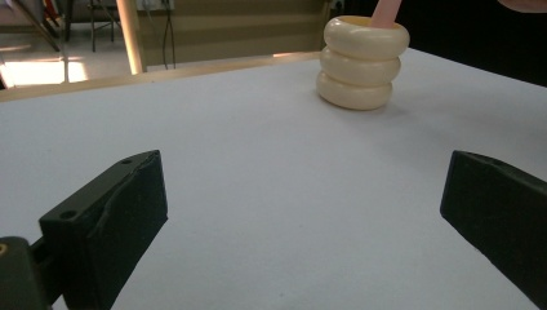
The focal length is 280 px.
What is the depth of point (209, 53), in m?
1.561
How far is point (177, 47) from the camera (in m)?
1.471
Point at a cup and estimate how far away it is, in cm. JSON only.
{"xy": [359, 60], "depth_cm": 32.8}
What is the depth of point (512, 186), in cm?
7.4
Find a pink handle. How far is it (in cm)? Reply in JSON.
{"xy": [386, 21], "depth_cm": 33.6}
